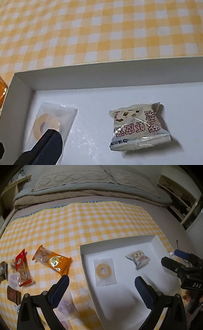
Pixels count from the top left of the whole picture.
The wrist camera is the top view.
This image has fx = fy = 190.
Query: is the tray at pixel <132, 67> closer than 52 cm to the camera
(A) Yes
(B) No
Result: (A)
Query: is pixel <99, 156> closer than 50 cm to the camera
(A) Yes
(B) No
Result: (A)
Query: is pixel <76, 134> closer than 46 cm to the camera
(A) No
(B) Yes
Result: (B)
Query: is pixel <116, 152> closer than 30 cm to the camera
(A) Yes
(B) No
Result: (A)
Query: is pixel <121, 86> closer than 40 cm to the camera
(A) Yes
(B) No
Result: (A)
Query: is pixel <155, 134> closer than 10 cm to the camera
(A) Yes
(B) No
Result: (B)
